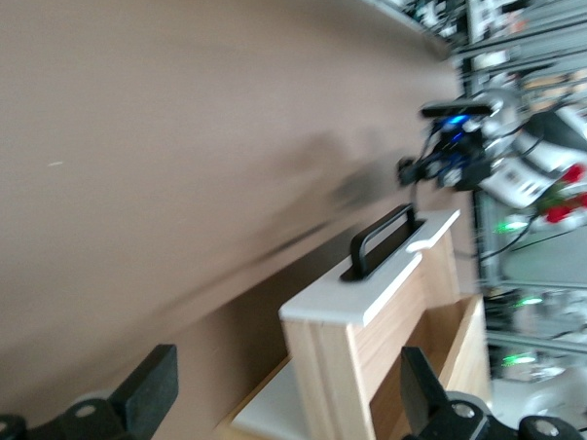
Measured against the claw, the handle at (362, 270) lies right.
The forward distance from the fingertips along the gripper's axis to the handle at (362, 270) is 19 cm.
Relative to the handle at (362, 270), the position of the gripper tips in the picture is lower.
